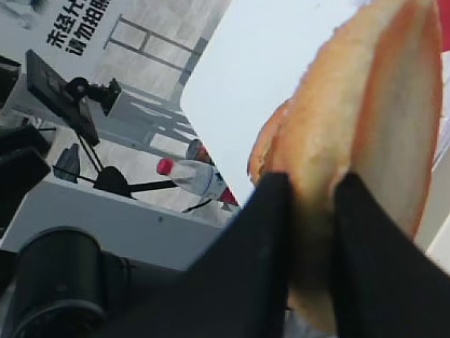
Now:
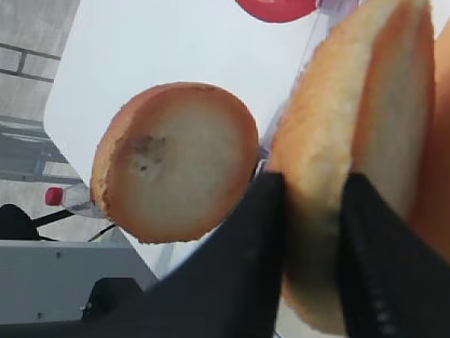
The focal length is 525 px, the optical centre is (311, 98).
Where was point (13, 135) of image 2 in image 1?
[138, 106]
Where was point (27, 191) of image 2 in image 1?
[124, 158]
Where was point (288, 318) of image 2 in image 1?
hidden
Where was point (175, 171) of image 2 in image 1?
hidden
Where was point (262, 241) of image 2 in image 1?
on the gripper
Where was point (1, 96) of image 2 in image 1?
[118, 69]
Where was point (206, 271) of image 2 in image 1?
on the gripper
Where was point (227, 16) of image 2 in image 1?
hidden
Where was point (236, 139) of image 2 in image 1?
hidden
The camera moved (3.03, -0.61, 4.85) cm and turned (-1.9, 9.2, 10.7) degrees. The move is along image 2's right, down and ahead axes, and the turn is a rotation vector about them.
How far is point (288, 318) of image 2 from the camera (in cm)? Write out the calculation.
Same point in image 1: hidden, so can't triangulate
Depth ≈ 27.2 cm
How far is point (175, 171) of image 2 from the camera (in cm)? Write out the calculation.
Same point in image 1: hidden, so can't triangulate
Depth ≈ 29.2 cm
